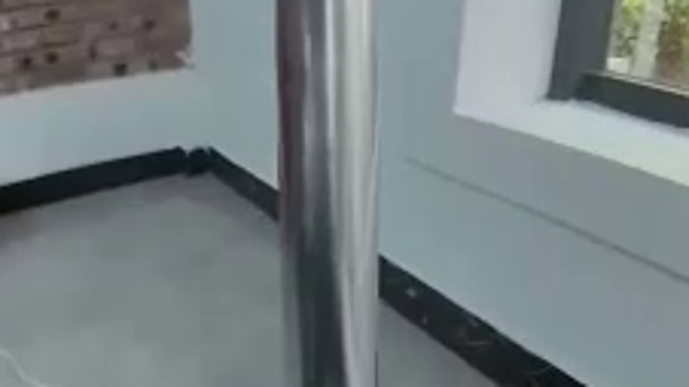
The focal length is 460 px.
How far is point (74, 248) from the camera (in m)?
1.023
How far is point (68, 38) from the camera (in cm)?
116.4
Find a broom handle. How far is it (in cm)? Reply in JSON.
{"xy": [327, 132], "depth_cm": 9.5}
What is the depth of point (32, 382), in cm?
64.5
